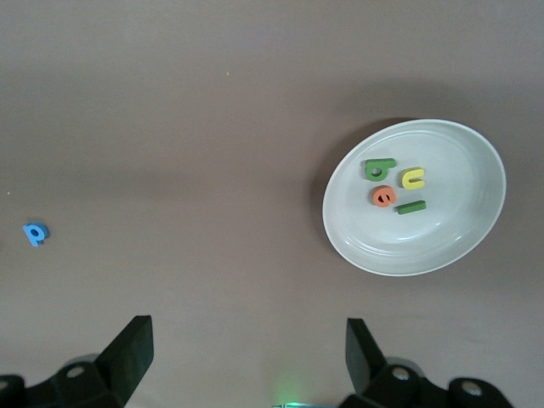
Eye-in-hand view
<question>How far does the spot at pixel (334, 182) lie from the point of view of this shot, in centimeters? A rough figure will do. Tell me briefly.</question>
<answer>In camera coordinates, the spot at pixel (334, 182) has a depth of 36 centimeters.</answer>
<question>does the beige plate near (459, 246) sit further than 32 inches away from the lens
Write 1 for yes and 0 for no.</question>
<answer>0</answer>
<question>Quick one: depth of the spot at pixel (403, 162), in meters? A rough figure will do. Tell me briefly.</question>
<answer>The spot at pixel (403, 162) sits 0.36 meters from the camera.</answer>
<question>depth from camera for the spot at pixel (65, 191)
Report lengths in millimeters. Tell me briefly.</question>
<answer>Along the camera's viewing axis, the spot at pixel (65, 191) is 409 millimeters out.</answer>
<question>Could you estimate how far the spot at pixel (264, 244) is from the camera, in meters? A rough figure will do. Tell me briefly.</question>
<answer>The distance between the lens and the spot at pixel (264, 244) is 0.43 meters.</answer>
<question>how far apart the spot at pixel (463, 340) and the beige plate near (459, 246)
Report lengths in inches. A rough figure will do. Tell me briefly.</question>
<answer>From the spot at pixel (463, 340) to the beige plate near (459, 246) it is 8 inches.</answer>
